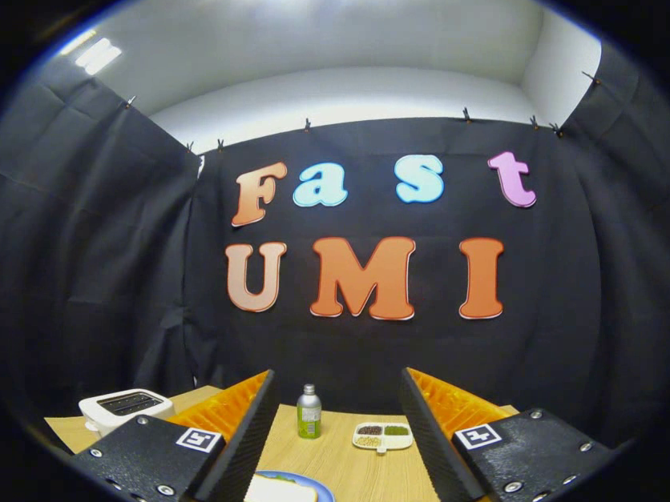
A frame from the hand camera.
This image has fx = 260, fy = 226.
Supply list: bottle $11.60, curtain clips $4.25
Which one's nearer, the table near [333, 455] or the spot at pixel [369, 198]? table near [333, 455]
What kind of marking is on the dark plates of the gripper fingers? Each plate has a square black-and-white marker on it.
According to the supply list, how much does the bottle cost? $11.60
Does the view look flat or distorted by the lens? Distorted, with a wide fisheye look and dark corners.
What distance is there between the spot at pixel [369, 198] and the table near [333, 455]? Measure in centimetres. 100
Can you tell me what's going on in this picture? A two-fingered gripper with orange pads faces a wooden table holding a bottle, a small sectioned tray and a plate, with colourful letters on a black curtain behind.
